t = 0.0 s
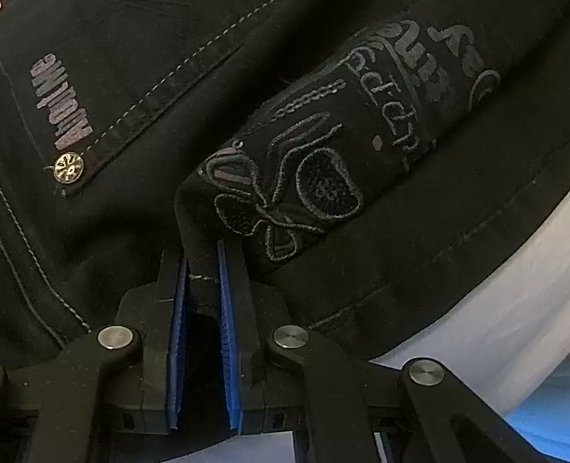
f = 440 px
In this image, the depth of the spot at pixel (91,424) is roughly 2.2 inches.
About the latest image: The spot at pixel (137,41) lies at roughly 5.6 inches from the camera.
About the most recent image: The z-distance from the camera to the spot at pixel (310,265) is 5.1 inches.
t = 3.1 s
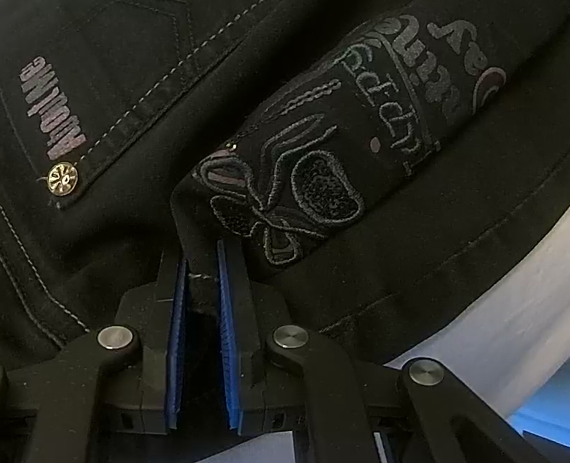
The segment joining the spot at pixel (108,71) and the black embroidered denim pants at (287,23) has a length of 2.5 inches.
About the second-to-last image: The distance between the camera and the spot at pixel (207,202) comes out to 4.8 inches.
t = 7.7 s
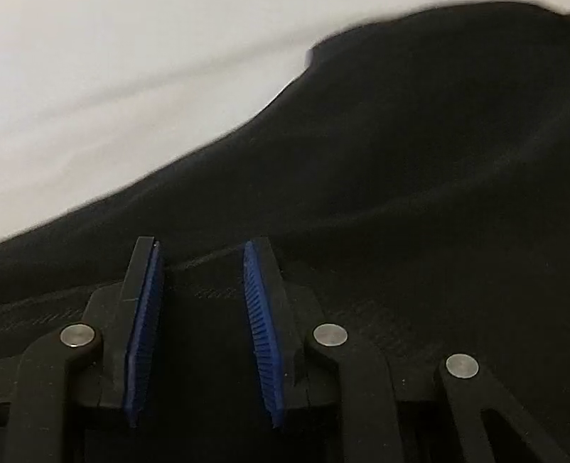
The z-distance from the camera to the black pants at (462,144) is 7.1 inches.
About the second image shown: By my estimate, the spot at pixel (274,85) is 5.3 inches from the camera.
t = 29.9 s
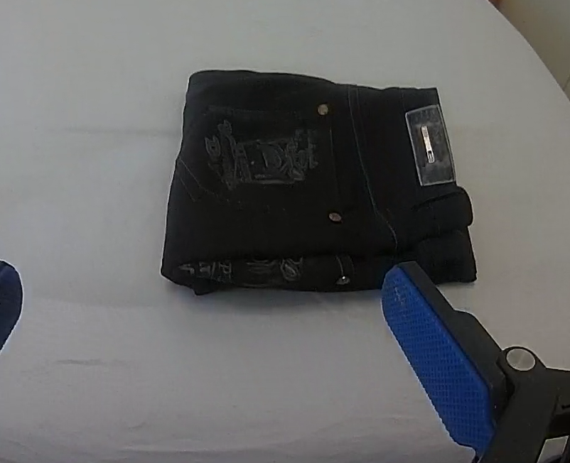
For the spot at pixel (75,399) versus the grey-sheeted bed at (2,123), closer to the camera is the spot at pixel (75,399).
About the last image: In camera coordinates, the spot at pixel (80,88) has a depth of 23.2 inches.
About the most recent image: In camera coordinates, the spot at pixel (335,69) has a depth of 26.8 inches.
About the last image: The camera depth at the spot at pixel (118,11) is 28.4 inches.
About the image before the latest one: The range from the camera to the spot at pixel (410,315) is 5.7 inches.
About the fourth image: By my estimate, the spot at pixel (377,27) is 30.5 inches from the camera.
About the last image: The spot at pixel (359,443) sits 14.1 inches from the camera.
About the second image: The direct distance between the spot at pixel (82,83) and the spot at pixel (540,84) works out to 6.5 inches.
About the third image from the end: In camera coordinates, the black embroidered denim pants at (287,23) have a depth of 5.2 inches.
